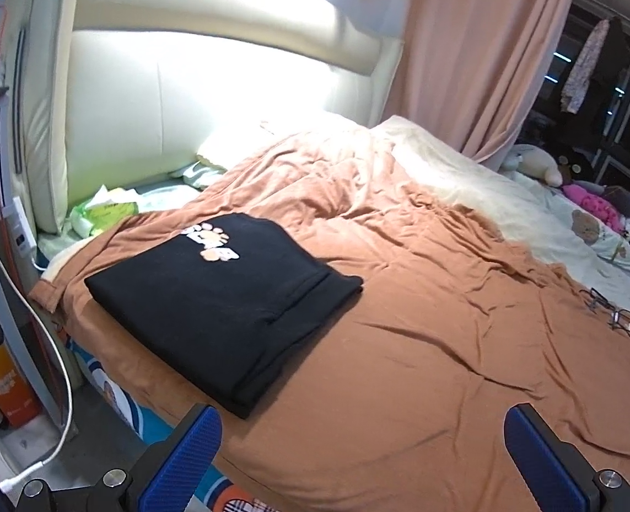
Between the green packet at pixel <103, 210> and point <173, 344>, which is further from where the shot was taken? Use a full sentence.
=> Measured from the camera, the farther of point <173, 344> and the green packet at pixel <103, 210> is the green packet at pixel <103, 210>.
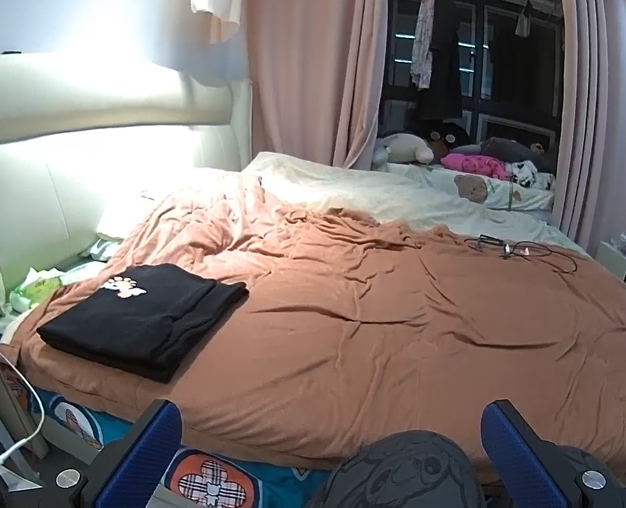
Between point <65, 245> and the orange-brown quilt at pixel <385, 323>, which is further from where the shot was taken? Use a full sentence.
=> Measured from the camera, the farther of the orange-brown quilt at pixel <385, 323> and point <65, 245> is point <65, 245>.
